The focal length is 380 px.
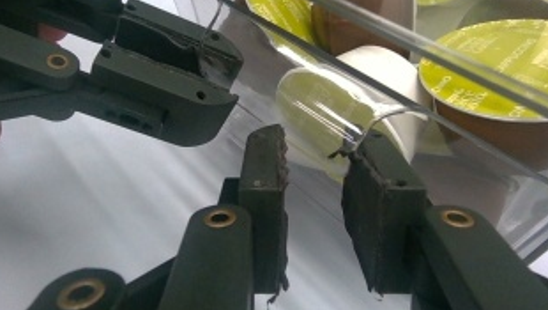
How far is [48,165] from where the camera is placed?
0.730ft

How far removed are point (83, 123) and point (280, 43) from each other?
0.18 m

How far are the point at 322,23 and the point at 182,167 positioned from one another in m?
0.12

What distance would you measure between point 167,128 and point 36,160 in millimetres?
158

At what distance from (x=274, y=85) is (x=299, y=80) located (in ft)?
0.03

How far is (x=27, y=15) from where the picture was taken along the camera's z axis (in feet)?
0.39

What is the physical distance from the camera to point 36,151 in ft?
0.75

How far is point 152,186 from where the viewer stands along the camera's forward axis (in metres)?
0.21

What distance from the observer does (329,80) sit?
3.72 inches

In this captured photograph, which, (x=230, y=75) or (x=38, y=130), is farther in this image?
(x=38, y=130)

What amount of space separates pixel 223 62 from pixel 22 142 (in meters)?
0.19

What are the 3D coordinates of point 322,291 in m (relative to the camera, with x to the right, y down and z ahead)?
(0.021, 0.058, 0.168)

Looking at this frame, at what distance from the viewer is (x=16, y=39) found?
91mm

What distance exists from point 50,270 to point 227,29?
0.15m

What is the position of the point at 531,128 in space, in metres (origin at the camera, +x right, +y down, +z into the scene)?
(0.054, -0.006, 0.078)

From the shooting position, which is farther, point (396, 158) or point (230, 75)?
point (230, 75)

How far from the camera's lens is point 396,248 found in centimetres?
7.4

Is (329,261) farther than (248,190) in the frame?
Yes

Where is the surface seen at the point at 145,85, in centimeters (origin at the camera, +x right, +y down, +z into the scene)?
(-3.3, -1.8, 9.9)

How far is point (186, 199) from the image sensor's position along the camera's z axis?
20.0cm

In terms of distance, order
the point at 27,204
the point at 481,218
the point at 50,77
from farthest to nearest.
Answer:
the point at 27,204
the point at 50,77
the point at 481,218

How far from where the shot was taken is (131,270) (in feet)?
0.60

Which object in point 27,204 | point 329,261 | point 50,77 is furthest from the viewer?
point 27,204
